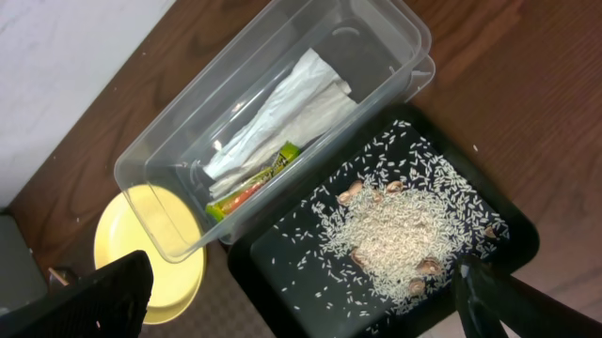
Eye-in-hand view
- the black tray at (x=314, y=320) vs the round yellow plate at (x=122, y=238) nearest fingers: The black tray
